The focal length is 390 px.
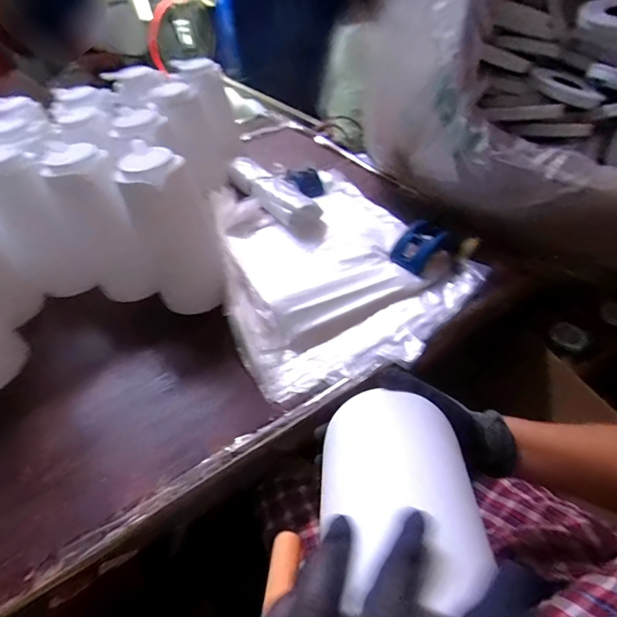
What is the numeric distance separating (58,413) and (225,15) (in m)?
2.33

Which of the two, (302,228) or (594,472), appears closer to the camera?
(594,472)

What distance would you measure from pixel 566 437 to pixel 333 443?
0.772 ft

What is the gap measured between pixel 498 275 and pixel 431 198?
28.2 cm

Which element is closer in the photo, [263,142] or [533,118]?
[533,118]

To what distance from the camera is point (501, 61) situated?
92.0 cm

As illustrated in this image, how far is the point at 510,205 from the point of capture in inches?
26.49

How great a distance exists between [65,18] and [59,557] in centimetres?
162.6

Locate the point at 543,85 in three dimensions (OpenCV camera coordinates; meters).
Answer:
(0.473, -0.448, 0.779)

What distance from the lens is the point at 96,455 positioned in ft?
1.65

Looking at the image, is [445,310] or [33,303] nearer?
[445,310]

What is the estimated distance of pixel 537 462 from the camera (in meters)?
0.39

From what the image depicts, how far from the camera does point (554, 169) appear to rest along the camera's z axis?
2.023 feet

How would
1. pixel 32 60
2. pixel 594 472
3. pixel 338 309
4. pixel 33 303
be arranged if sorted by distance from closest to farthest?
1. pixel 594 472
2. pixel 338 309
3. pixel 33 303
4. pixel 32 60

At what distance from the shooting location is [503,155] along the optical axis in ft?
2.02

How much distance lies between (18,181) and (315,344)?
497mm

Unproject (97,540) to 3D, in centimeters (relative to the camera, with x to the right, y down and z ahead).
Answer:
(-22.9, 25.3, 42.3)

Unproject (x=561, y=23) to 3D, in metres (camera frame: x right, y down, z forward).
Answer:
(0.657, -0.739, 1.006)

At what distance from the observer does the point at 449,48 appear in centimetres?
64.7

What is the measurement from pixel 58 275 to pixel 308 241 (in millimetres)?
447

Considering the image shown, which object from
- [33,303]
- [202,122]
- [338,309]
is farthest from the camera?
[202,122]

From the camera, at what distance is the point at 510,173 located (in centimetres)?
61.1

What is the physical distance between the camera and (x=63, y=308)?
0.67 m
